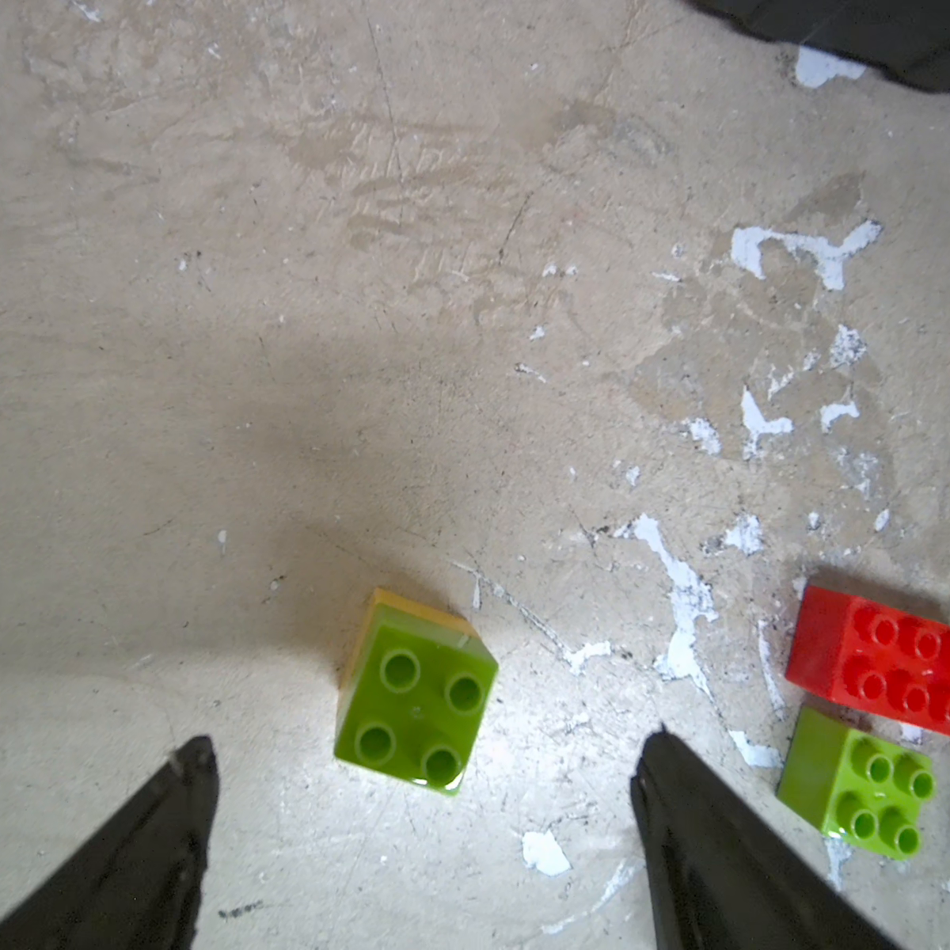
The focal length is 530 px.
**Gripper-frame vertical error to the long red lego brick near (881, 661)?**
It's 38 mm down.

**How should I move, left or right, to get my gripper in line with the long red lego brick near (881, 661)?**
Hmm, right.

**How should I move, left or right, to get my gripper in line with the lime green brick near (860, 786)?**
Pretty sure it's right.

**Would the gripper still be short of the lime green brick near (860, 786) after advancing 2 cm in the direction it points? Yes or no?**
yes

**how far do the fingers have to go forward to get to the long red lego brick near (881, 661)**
About 60 mm, forward only.

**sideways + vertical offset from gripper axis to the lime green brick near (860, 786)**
It's 130 mm right and 68 mm down.

